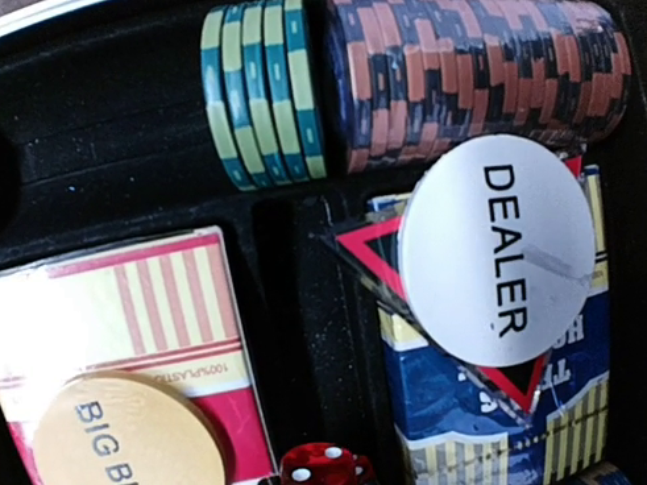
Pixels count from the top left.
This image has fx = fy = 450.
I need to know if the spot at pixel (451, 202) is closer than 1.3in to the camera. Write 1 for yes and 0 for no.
0

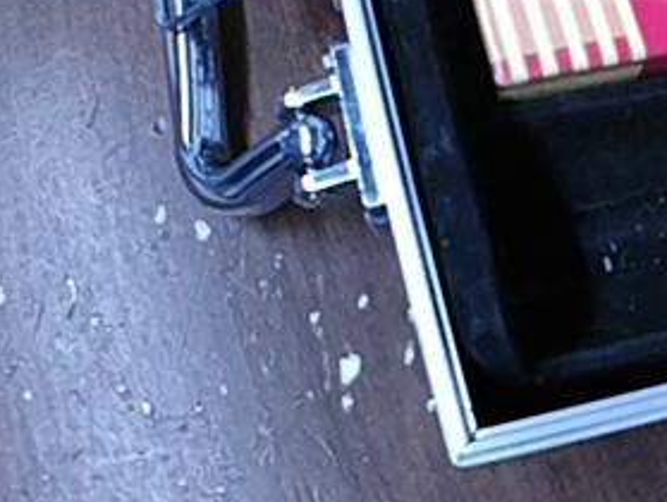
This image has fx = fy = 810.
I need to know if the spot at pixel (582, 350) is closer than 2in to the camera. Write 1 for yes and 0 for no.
0

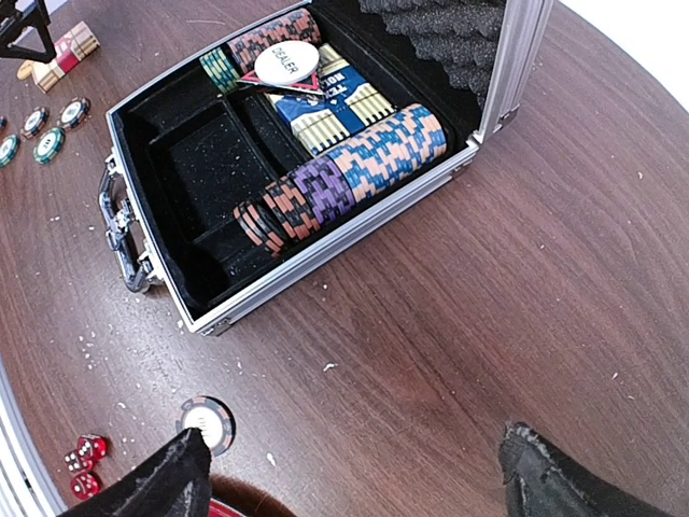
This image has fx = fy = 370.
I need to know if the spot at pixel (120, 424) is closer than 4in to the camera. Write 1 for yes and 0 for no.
0

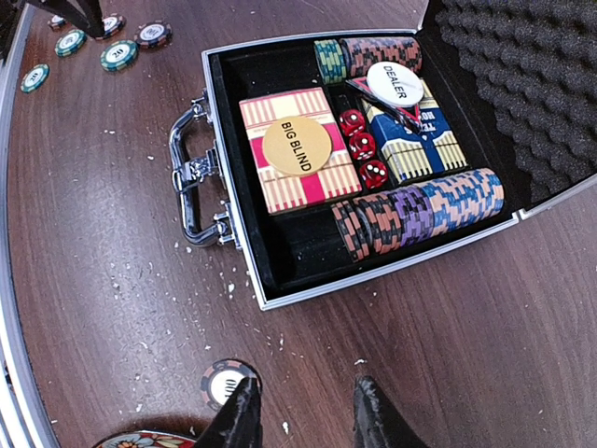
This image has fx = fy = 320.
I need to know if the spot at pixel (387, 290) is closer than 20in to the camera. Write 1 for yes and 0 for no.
1

